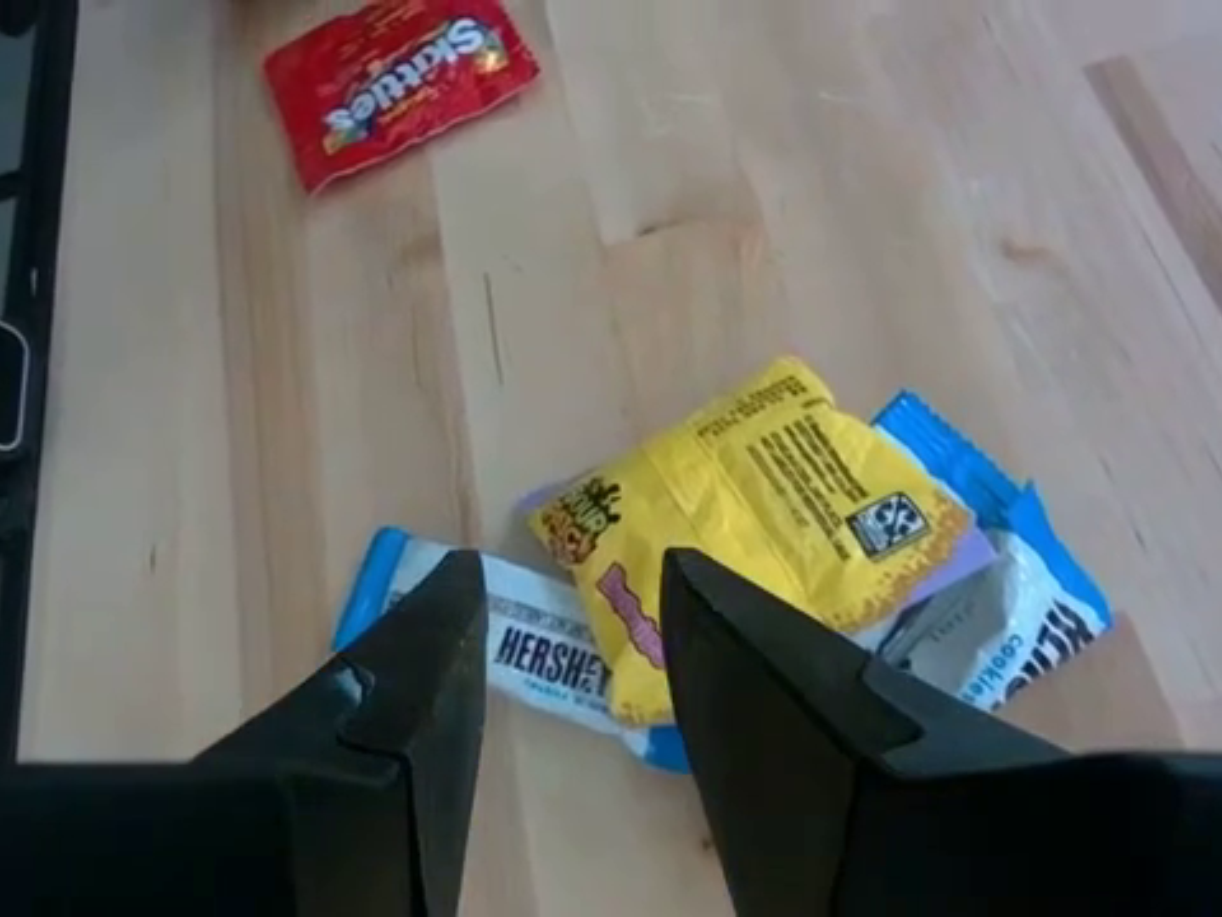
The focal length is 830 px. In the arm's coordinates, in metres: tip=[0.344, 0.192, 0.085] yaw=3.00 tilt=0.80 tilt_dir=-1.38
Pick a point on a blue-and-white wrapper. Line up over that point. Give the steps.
Blue-and-white wrapper: pixel (533, 648)
Going straight down, the gripper lands at: (690, 678)
Error right in the picture: about -0.031 m
Error up in the picture: about 0.006 m
Picture right, in the arm's axes = (cos(yaw), sin(yaw)) = (cos(3.00), sin(3.00)) = (-0.990, 0.141)
Picture up, in the arm's axes = (-sin(yaw), cos(yaw)) = (-0.141, -0.990)
Move = error right * picture right + error up * picture up = -0.031 * (-0.990, 0.141) + 0.006 * (-0.141, -0.990) = (0.030, -0.010) m
Goal = tip + move = (0.344, 0.192) + (0.030, -0.010) = (0.374, 0.182) m
Distance to move = sqrt(0.030^2 + (-0.010)^2) = 0.032 m
Already lined up (within 0.02 m)? 0.032 >= 0.02, so no
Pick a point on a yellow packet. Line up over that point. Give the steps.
Yellow packet: pixel (762, 497)
Going straight down, the gripper lands at: (690, 678)
Error right in the picture: about 0.021 m
Error up in the picture: about 0.031 m
Picture right, in the arm's axes = (cos(yaw), sin(yaw)) = (cos(3.00), sin(3.00)) = (-0.990, 0.141)
Picture up, in the arm's axes = (-sin(yaw), cos(yaw)) = (-0.141, -0.990)
Move = error right * picture right + error up * picture up = 0.021 * (-0.990, 0.141) + 0.031 * (-0.141, -0.990) = (-0.025, -0.028) m
Goal = tip + move = (0.344, 0.192) + (-0.025, -0.028) = (0.319, 0.164) m
Distance to move = sqrt((-0.025)^2 + (-0.028)^2) = 0.038 m
Already lined up (within 0.02 m)? 0.038 >= 0.02, so no
